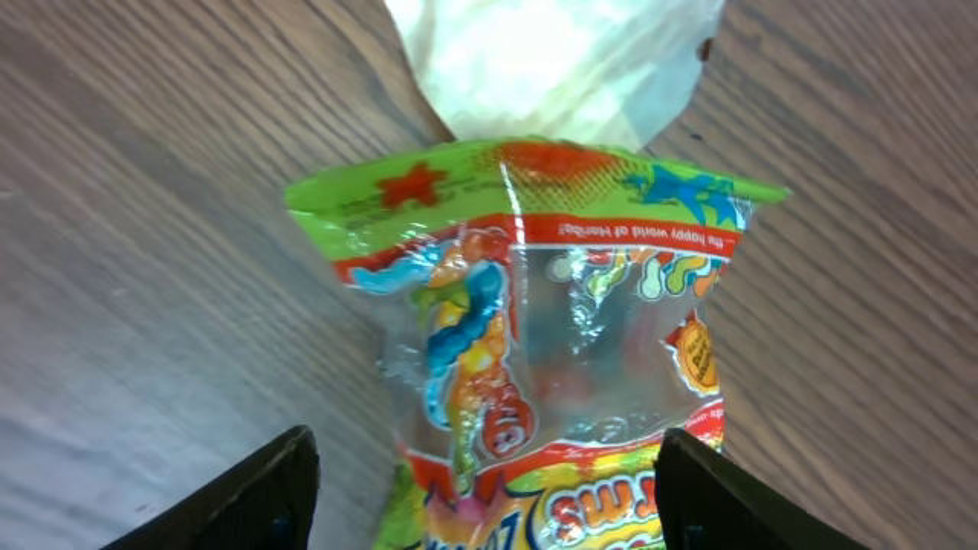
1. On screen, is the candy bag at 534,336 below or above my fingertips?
The candy bag at 534,336 appears above the fingertips in the photo.
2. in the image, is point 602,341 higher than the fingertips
Yes.
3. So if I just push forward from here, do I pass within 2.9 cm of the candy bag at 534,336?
yes
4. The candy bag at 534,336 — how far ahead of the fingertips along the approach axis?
The forward offset of the candy bag at 534,336 from the gripper's fingertips along the tool axis is 0.044 m.
